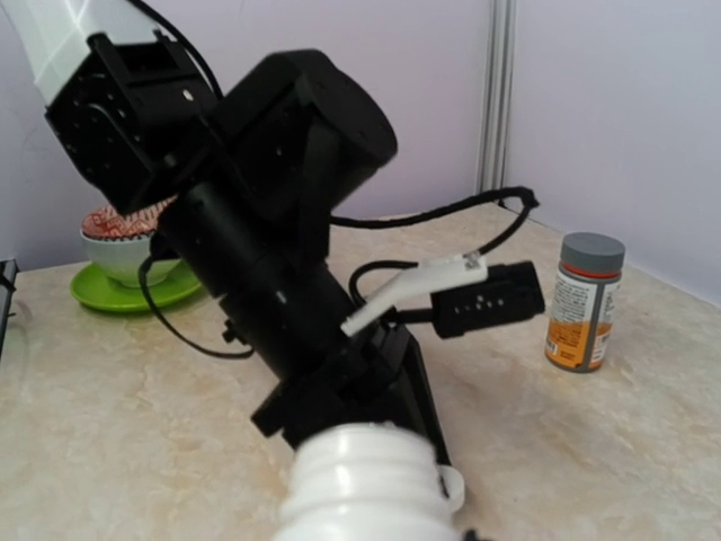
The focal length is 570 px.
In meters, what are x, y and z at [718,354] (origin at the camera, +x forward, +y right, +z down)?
(0.486, 0.343, 0.079)

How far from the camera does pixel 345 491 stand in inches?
3.21

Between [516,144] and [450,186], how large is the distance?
5.12 inches

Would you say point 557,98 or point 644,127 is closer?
point 644,127

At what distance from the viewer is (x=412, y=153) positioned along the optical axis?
0.895m

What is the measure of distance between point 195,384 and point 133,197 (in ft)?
0.714

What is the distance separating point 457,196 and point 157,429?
702mm

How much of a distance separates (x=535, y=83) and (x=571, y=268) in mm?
506

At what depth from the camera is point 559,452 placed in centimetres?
37.3

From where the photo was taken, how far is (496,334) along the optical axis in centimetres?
52.5

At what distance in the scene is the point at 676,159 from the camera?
2.092 feet

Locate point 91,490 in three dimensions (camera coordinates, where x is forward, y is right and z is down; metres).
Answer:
(0.329, -0.165, 0.138)

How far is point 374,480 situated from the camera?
0.083m

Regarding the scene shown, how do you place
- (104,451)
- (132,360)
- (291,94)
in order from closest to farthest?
(291,94) → (104,451) → (132,360)

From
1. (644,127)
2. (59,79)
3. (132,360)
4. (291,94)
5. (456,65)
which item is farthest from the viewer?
(456,65)

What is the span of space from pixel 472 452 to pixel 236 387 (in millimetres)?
188

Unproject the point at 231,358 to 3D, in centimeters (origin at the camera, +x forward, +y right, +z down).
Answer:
(47.6, -10.4, 7.4)

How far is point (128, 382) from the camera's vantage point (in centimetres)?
44.2

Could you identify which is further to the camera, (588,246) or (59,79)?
(588,246)

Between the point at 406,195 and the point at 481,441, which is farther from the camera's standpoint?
the point at 406,195

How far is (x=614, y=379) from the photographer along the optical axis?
0.453 meters

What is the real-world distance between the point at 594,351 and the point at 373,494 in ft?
1.382

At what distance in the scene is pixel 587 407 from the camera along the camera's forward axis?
419 millimetres
